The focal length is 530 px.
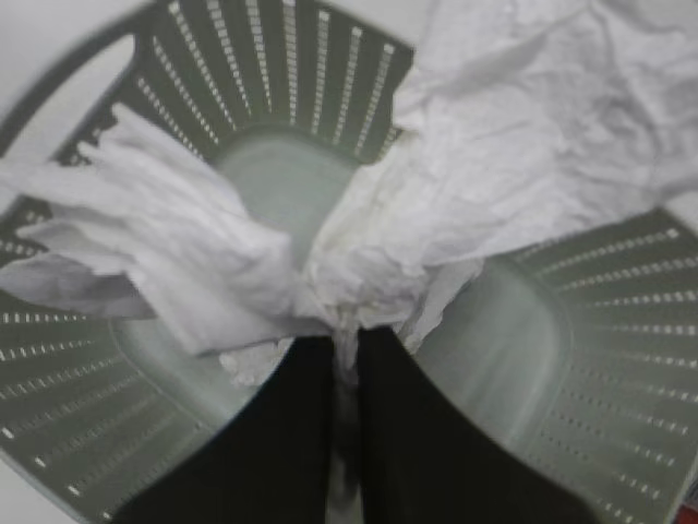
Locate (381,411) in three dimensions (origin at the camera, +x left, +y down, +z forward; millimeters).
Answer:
(-4, 25, 80)

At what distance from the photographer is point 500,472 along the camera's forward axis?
0.212 ft

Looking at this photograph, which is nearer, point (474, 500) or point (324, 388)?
point (474, 500)

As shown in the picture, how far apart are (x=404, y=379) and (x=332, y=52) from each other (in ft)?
0.42

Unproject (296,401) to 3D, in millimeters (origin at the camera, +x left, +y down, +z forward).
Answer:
(9, 24, 83)

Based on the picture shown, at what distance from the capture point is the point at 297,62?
0.20 metres

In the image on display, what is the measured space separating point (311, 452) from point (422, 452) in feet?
0.05

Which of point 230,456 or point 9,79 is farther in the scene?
point 9,79

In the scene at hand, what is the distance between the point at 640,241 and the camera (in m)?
0.21

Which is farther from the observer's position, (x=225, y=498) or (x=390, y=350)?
(x=390, y=350)

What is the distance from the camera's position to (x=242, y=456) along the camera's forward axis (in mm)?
69

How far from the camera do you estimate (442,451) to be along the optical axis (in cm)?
6.9

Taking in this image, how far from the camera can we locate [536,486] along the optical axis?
62 millimetres

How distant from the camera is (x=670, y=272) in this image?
20.9 centimetres

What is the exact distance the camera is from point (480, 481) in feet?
0.20

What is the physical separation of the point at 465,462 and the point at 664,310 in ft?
0.58

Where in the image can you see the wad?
(436, 209)

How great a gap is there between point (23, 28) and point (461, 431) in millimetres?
232
